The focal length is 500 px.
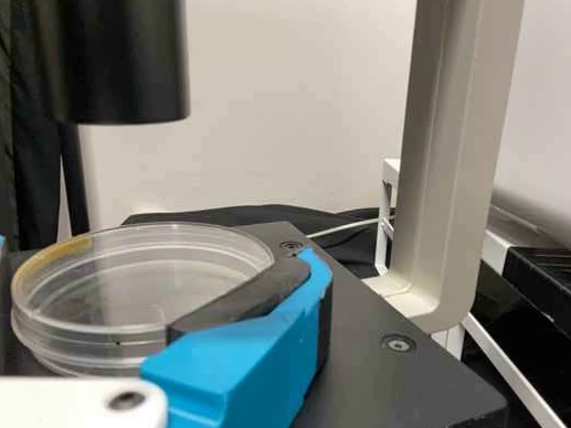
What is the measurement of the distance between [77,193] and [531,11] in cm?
68.1

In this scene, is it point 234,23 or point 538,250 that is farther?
point 234,23

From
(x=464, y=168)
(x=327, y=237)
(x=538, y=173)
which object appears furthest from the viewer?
(x=327, y=237)

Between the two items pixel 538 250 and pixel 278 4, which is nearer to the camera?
pixel 538 250

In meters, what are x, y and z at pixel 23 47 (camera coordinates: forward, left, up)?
(0.769, 0.397, 0.252)

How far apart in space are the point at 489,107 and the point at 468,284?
90 millimetres

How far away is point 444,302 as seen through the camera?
0.840ft

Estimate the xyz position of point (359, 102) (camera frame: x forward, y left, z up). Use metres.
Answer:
(0.856, -0.127, 0.193)

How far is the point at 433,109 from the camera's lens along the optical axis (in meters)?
0.24

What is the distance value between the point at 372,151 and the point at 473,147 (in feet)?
2.20

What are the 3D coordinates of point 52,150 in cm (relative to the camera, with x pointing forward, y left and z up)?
(79.3, 36.6, 10.0)

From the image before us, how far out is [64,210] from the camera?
826 mm

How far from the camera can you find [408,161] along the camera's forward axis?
0.26 metres

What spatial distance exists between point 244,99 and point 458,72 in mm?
636

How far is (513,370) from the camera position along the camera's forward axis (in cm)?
34.4

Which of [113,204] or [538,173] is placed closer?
[538,173]

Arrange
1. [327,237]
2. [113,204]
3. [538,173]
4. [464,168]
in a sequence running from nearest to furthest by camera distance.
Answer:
[464,168]
[538,173]
[327,237]
[113,204]

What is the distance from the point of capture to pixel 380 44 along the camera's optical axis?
2.715ft

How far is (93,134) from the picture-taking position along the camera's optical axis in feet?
2.66

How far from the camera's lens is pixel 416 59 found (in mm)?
248

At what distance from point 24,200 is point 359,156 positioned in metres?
0.56

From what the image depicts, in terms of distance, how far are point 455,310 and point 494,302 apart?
265 mm

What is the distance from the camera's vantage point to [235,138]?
0.85 m
